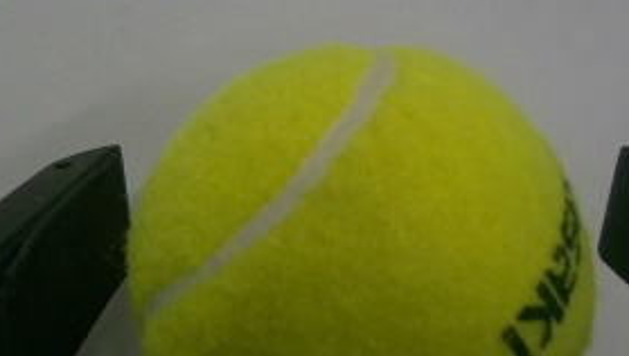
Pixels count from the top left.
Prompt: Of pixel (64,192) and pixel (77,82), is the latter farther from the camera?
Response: yes

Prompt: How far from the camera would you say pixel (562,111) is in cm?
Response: 14.5 cm

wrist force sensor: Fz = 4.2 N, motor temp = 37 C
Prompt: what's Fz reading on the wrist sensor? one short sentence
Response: Fz is reading 4.2 N.

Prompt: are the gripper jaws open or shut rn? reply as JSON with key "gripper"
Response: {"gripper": "open"}

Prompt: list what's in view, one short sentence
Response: There's a yellow-green tennis ball between two black gripper fingers, against a plain grey background.

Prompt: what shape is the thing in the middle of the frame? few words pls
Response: Round, like a sphere.

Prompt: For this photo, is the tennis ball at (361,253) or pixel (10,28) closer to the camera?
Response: the tennis ball at (361,253)

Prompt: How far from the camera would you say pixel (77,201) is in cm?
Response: 7.4 cm

